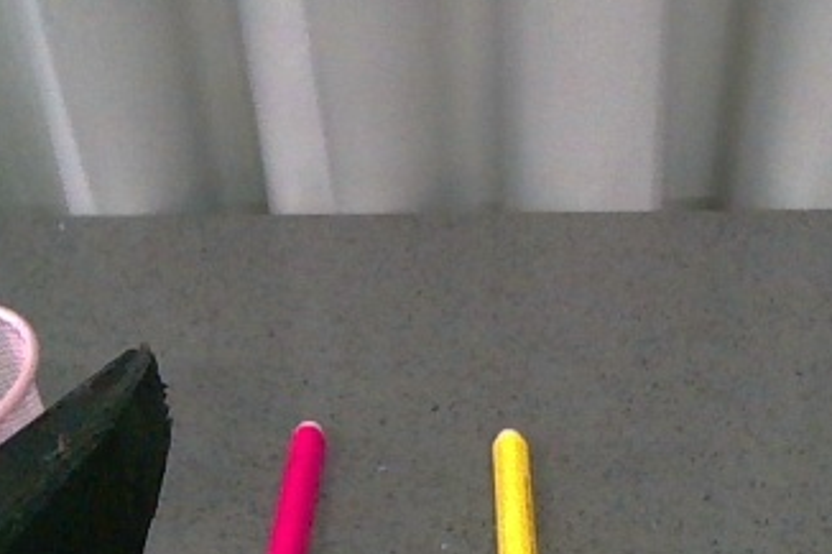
[request] Determine how far the end effector tips are from the pink pen at 297,496.
[reply] The distance separating the pink pen at 297,496 from the fingertips is 360 millimetres.
[request] How far forward until the jaws are level with the yellow marker at 514,478?
[reply] The remaining forward travel before the fingers are even with the yellow marker at 514,478 is 233 millimetres.
[request] How far vertically does the yellow marker at 514,478 sit from the gripper's forward line, in the gripper's own frame?
[reply] In the gripper's frame, the yellow marker at 514,478 sits relative to its pointing line, up or down, at 268 millimetres down.
